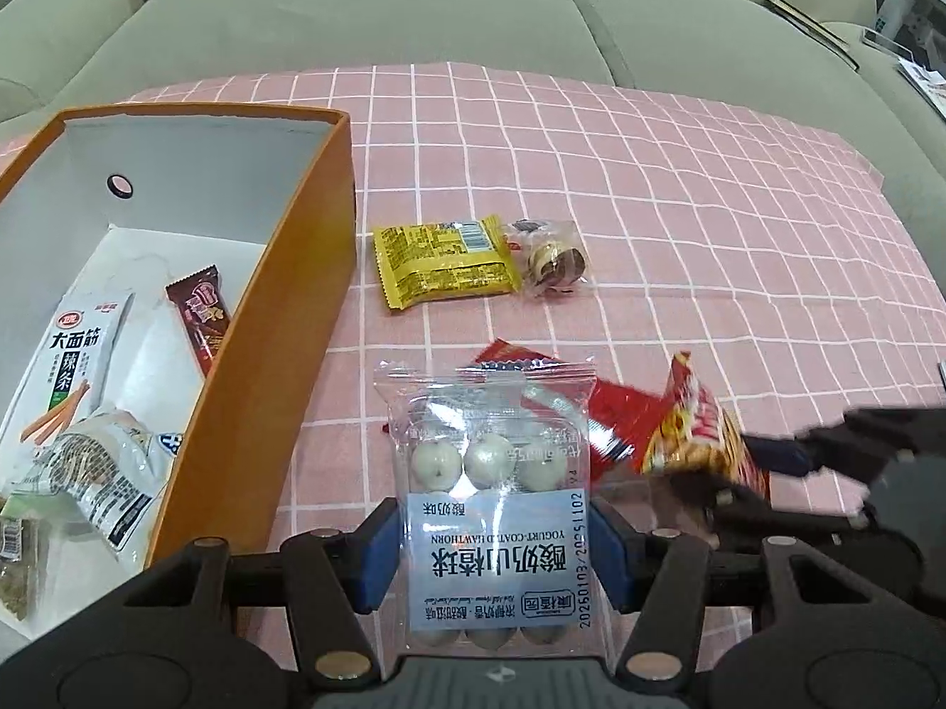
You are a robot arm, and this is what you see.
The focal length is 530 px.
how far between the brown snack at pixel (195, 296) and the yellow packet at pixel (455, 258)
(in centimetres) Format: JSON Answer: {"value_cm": 16.2}
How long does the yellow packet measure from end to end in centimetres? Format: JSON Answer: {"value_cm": 8.3}
